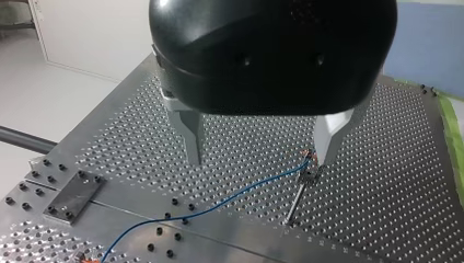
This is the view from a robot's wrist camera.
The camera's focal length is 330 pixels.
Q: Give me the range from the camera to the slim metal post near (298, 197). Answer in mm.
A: 523
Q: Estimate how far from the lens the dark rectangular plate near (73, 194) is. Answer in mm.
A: 552
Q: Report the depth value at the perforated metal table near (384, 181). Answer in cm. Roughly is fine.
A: 69
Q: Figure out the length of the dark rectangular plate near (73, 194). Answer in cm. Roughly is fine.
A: 10
